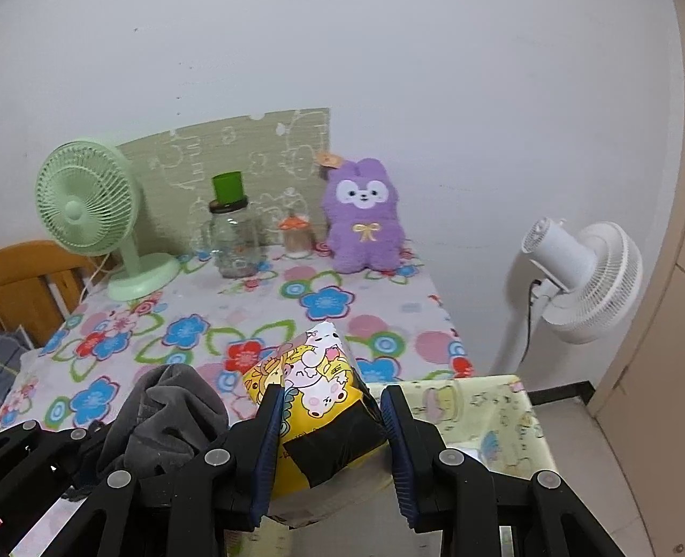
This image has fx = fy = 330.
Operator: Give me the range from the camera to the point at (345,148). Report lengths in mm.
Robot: ~616 millimetres
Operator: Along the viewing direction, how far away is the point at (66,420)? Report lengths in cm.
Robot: ~28.7 centimetres
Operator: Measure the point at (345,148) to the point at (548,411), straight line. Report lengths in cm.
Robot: ~123.4 centimetres
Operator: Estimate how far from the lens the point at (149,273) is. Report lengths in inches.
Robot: ~22.9 inches
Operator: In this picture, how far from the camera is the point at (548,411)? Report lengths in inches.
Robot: ~42.3 inches
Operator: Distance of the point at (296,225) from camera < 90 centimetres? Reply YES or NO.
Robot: YES
